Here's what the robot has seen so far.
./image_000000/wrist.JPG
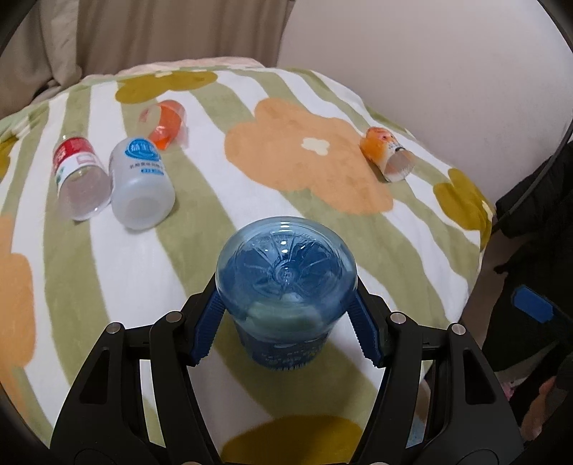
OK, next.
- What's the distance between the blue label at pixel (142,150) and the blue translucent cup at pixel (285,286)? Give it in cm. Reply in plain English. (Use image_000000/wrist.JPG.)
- Just about 17.1 cm.
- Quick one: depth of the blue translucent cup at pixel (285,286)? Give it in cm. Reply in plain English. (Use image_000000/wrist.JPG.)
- It's 9.0 cm away.
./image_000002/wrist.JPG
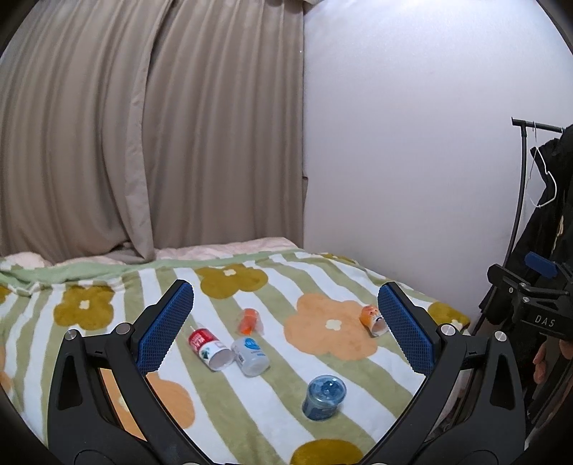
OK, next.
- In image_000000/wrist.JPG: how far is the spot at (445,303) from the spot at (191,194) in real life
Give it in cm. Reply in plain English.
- My estimate is 30.8 cm.
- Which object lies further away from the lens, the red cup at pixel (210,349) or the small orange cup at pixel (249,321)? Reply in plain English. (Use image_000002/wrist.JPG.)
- I'd go with the small orange cup.
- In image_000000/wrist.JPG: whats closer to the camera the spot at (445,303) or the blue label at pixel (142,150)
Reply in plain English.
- The blue label at pixel (142,150) is nearer the lens.
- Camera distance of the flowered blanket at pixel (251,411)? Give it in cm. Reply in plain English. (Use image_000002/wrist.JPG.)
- I'd estimate 30.0 cm.
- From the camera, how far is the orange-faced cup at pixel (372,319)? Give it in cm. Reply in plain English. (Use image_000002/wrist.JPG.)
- Roughly 53.9 cm from the viewpoint.
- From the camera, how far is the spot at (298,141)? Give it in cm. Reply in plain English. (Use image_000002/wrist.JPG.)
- Depth: 133.9 cm.
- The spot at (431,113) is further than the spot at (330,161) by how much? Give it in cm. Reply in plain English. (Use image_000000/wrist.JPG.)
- Estimated 16.9 cm.
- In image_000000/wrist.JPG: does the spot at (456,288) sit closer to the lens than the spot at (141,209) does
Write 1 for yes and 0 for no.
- 0
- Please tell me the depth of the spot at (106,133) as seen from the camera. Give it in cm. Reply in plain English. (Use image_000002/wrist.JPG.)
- Close to 67.8 cm.
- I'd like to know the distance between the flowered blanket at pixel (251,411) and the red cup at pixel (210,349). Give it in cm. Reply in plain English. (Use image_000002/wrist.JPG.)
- 15.8 cm or so.
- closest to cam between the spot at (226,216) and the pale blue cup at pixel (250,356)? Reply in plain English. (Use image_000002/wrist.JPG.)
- It looks like the pale blue cup at pixel (250,356) is nearer.
